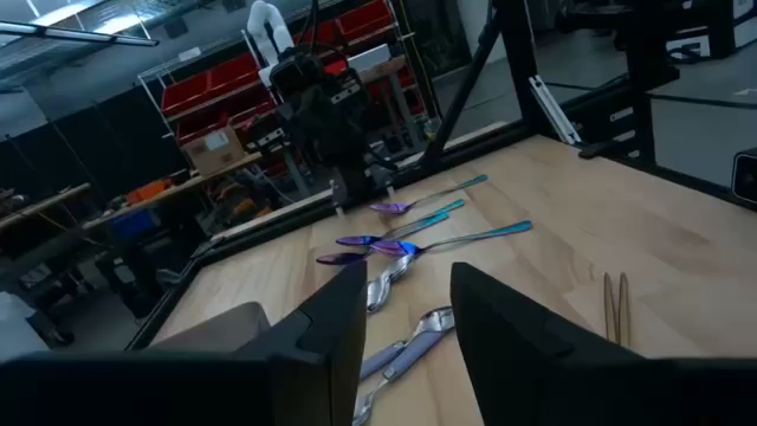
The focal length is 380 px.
Query: What lateral offset separates the handle near <427, 339> from the gripper's fingertips? Measure in millimeters. Format: JSON Positive means right.
Result: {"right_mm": 32}
Query: Vertically, in the gripper's view, how far is the handle near <427, 339> from the jaws' center line? Measure in millimeters. Format: JSON Positive means up.
Result: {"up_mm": -172}
Query: Going 96 millimeters along the direction the fingers point: short of the handle near <427, 339> still? Format: JSON
Result: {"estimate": true}
